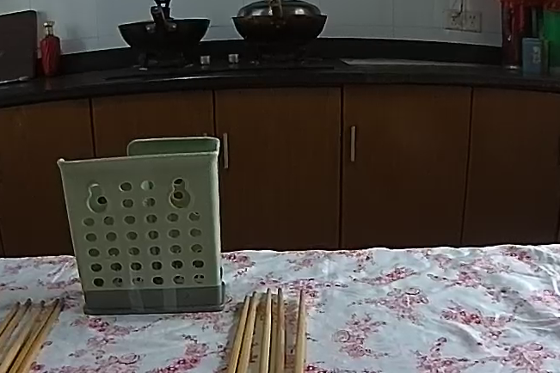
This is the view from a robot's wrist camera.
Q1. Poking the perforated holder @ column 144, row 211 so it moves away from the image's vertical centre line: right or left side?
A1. right

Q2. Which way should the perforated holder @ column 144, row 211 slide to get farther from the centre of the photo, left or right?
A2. left

